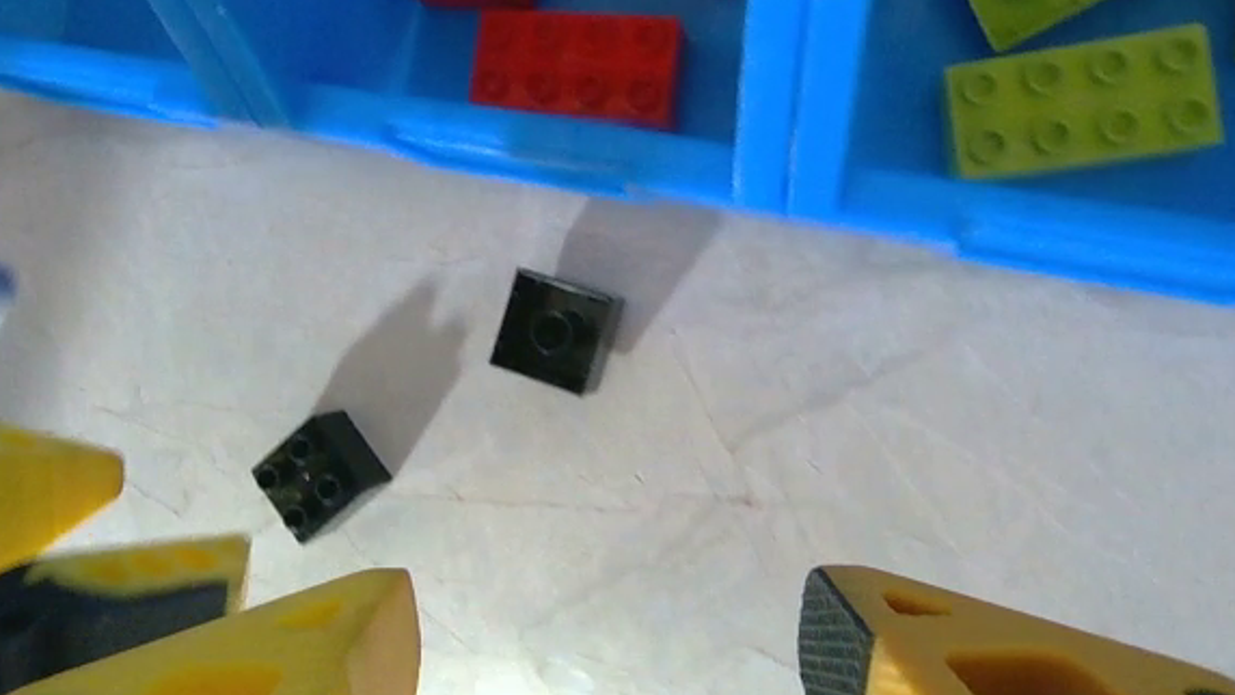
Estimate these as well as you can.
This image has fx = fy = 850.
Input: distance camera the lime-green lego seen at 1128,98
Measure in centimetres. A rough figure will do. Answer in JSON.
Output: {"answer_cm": 22}
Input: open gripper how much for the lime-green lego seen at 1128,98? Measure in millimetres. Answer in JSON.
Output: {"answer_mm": 33}
